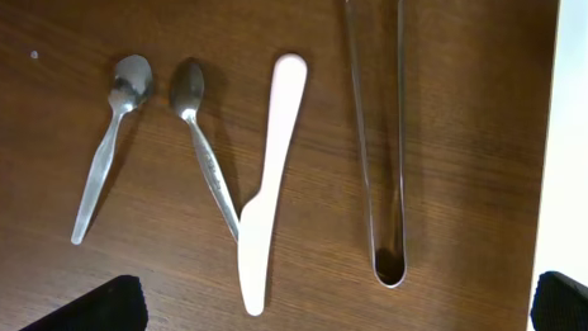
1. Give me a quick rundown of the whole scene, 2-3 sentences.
A brown tabletop holds two small metal spoons on the left, a white knife near the middle, and a long thin U-shaped metal piece to the right of it. A plain white object or surface runs along the right edge. Dark gripper fingers show at the two bottom corners.
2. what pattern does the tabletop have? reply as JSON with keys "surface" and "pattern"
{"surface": "tabletop", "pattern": "wood grain"}
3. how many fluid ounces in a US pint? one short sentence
A US pint is 16 US fluid ounces.
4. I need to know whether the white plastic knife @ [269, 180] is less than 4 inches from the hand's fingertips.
No
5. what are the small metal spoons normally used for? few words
stirring drinks or eating
